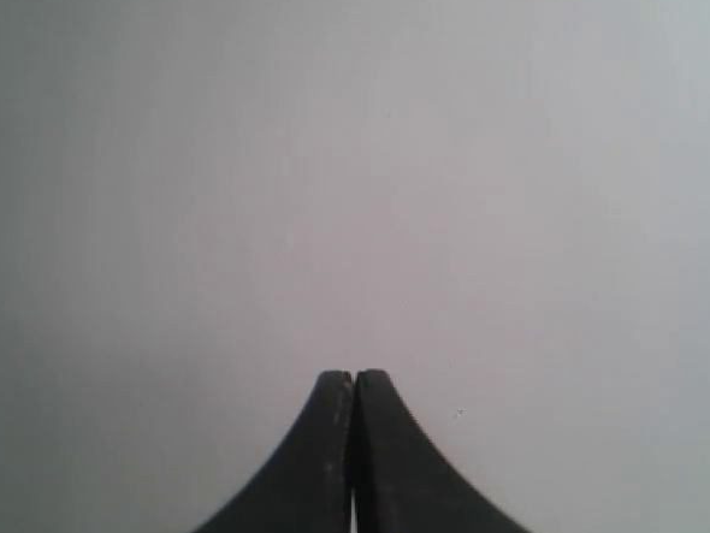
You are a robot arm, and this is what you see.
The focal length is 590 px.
**How far does the spot at (x=380, y=390) lie from the point of view of this shot? Reply in plain English.**
The camera sees the spot at (x=380, y=390) at a depth of 10.8 centimeters.

**the spot at (x=595, y=10) further than 30 centimeters from cam
(yes/no)**
Yes

**please estimate depth for the spot at (x=319, y=522)
Reply in plain English.**
From where the picture was taken, the spot at (x=319, y=522) is about 6.9 centimeters away.

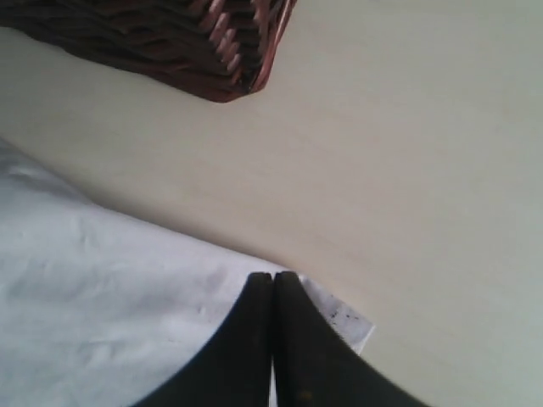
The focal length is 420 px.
**How far does the spot at (x=184, y=194) lie from the point of view of this shot? Reply in plain English.**
The camera sees the spot at (x=184, y=194) at a depth of 26.1 centimeters.

**the spot at (x=267, y=187) further than 20 centimeters from cam
(yes/no)**
Yes

**please estimate depth for the spot at (x=405, y=158)
Reply in plain English.**
From where the picture was taken, the spot at (x=405, y=158) is about 25.2 centimeters away.

